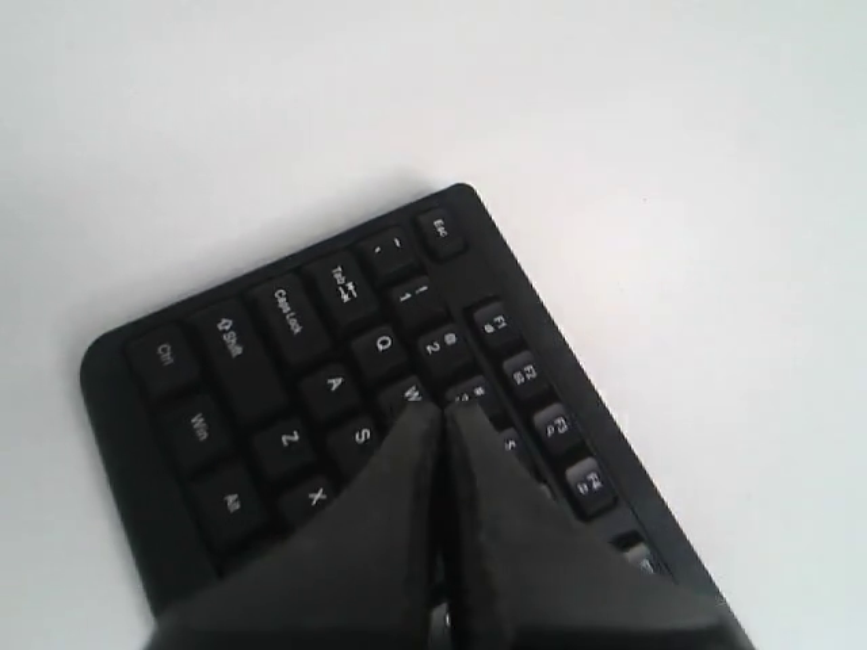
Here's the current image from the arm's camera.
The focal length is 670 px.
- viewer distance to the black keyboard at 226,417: 19.7 cm
